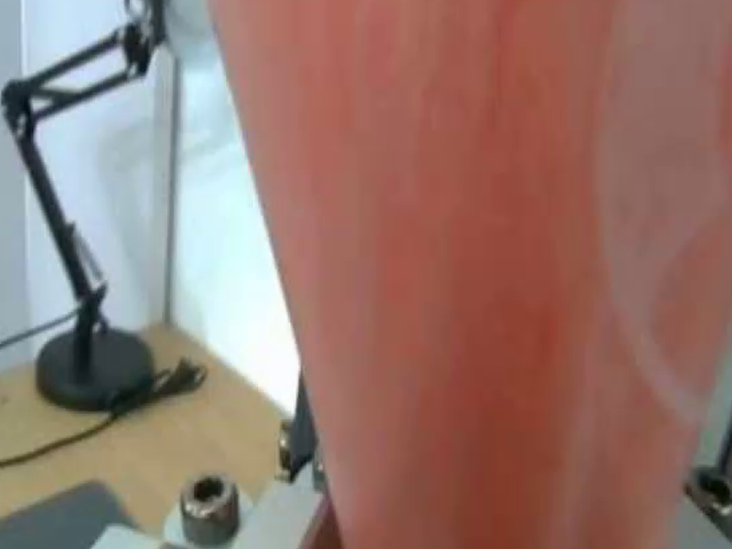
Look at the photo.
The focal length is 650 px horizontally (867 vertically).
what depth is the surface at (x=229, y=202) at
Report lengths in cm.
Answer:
85.7 cm
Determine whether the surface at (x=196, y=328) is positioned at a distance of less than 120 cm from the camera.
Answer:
Yes
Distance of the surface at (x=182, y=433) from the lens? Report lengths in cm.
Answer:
68.6 cm
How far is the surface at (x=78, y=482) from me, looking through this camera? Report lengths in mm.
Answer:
605 mm
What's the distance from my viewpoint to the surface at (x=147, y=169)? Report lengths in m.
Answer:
0.928 m
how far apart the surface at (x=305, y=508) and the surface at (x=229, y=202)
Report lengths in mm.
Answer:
797 mm
